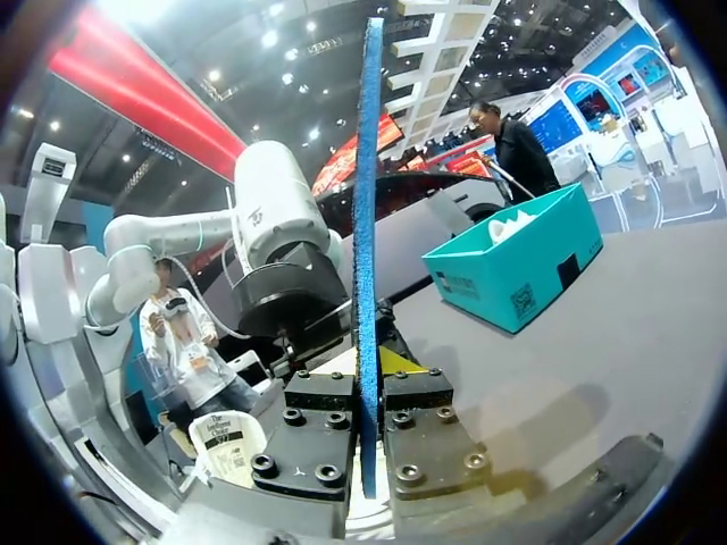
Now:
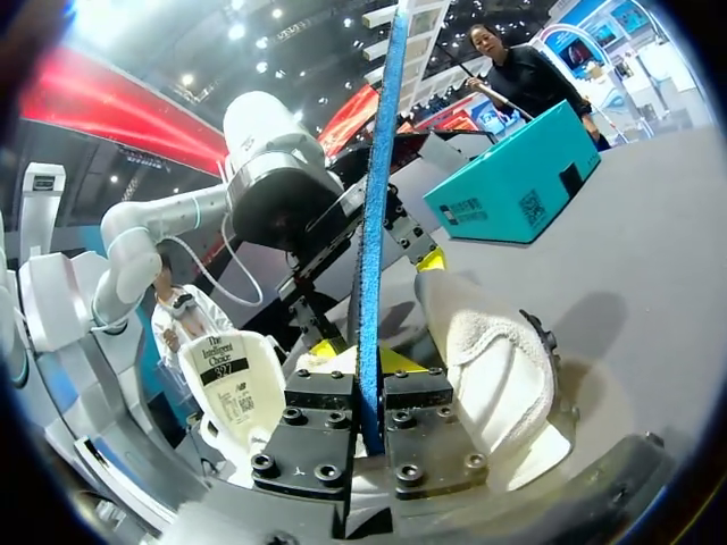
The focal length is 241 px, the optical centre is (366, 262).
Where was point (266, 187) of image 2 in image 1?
[273, 308]
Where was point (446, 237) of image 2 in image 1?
[438, 299]
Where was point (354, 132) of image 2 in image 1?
hidden
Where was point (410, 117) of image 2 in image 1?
[423, 151]
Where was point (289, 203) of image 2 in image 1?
[292, 315]
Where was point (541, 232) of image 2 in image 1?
[529, 322]
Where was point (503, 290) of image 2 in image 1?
[478, 379]
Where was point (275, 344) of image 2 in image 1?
[256, 359]
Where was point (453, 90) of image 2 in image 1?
[469, 129]
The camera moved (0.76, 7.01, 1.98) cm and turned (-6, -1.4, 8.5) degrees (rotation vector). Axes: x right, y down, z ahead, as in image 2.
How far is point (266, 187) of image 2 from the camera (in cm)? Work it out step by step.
In image 1: (273, 308)
Lens distortion: too large to triangulate
Depth by eye ~ 13.7 cm
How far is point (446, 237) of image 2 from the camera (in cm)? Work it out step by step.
In image 1: (438, 299)
Lens distortion: small
Corrected for the turn = (438, 299) rotated by (6, 1.4, -8.5) degrees = (447, 262)
Parallax in y = 262 - 237 = 25 px
Pixels from centre = 262 - 262 = 0 px
Depth = (focal length * move down - pixels from centre * move ahead) / parallax = (241 * 7.01 - 0 * 1.98) / 25 = (1689.41 - 0) / 25 = 1689.41 / 25 = 67.6 cm
